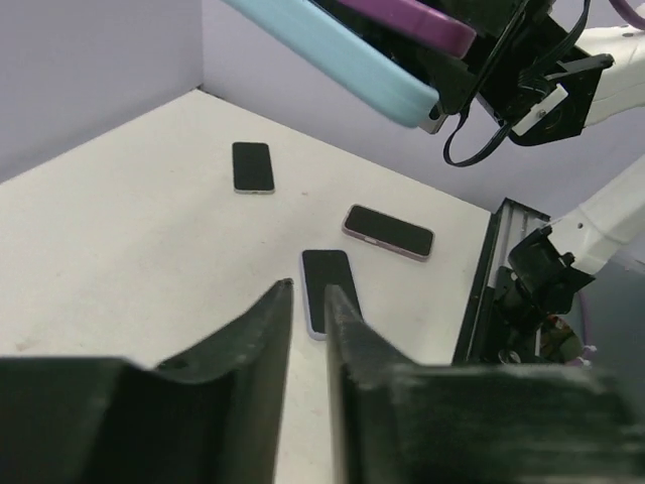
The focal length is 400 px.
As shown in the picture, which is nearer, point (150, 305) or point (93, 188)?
point (150, 305)

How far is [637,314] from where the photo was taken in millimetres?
634

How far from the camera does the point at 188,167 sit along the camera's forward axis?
698 mm

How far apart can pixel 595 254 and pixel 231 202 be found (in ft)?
1.676

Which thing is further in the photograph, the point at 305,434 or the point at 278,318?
the point at 305,434

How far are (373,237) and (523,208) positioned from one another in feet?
1.173

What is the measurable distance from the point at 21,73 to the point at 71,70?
0.257 ft

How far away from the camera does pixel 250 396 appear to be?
0.068m

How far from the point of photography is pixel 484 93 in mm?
287

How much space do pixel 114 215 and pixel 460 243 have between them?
55.8 cm

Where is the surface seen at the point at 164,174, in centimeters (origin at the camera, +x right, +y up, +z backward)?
(-26.5, 12.2, -67.3)

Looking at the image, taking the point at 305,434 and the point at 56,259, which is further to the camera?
the point at 56,259

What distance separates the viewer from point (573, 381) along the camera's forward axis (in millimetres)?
34

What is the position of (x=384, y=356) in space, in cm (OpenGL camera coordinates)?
(1.3, -2.2, -8.1)

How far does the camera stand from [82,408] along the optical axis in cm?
3.2

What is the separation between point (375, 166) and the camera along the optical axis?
805mm

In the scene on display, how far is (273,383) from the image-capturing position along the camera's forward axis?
3.78 inches

